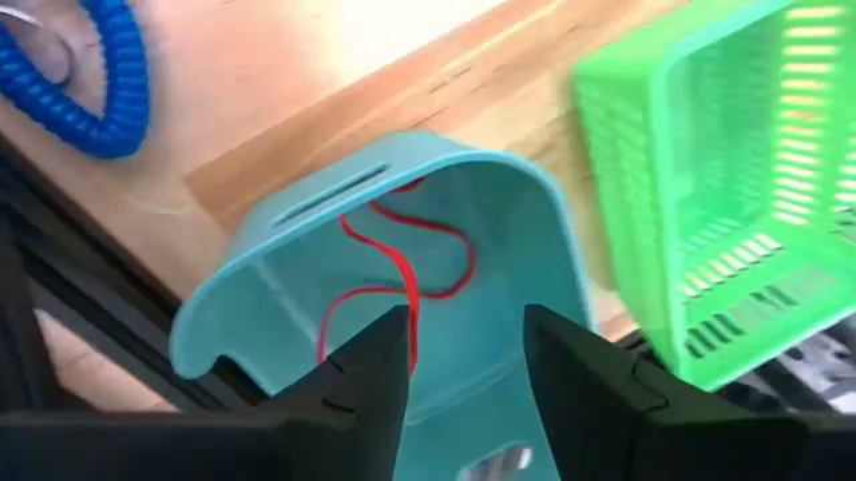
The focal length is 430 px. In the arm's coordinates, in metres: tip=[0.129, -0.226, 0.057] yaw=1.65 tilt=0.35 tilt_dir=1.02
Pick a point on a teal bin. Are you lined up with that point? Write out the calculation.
Teal bin: at (535, 241)
Spot straight below the gripper: (409, 207)
Gap right in the image ≈ 0.032 m
Gap up in the image ≈ 0.001 m
Image right, in the arm's axes = (cos(yaw), sin(yaw)) = (cos(1.65), sin(1.65)) = (-0.079, 0.997)
Image up, in the arm's axes = (-sin(yaw), cos(yaw)) = (-0.997, -0.079)
Move = gap right * image right + gap up * image up = 0.032 * (-0.079, 0.997) + 0.001 * (-0.997, -0.079) = (-0.004, 0.032) m
Goal = tip + move = (0.129, -0.226) + (-0.004, 0.032) = (0.125, -0.194) m
Distance to move = sqrt((-0.004)^2 + 0.032^2) = 0.032 m
Lined up (within 0.02 m)? 0.032 >= 0.02, so no
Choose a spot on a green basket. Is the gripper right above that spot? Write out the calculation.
Green basket: at (722, 175)
Spot straight below the gripper: (409, 207)
Gap right in the image ≈ 0.157 m
Gap up in the image ≈ -0.007 m, ignoring height (the point only appears above the landing spot because of the viewpoint)
Image right, in the arm's axes = (cos(yaw), sin(yaw)) = (cos(1.65), sin(1.65)) = (-0.079, 0.997)
Image up, in the arm's axes = (-sin(yaw), cos(yaw)) = (-0.997, -0.079)
Move = gap right * image right + gap up * image up = 0.157 * (-0.079, 0.997) + (-0.007) * (-0.997, -0.079) = (-0.005, 0.157) m
Goal = tip + move = (0.129, -0.226) + (-0.005, 0.157) = (0.124, -0.069) m
Distance to move = sqrt((-0.005)^2 + 0.157^2) = 0.157 m
Lined up (within 0.02 m)? 0.157 >= 0.02, so no
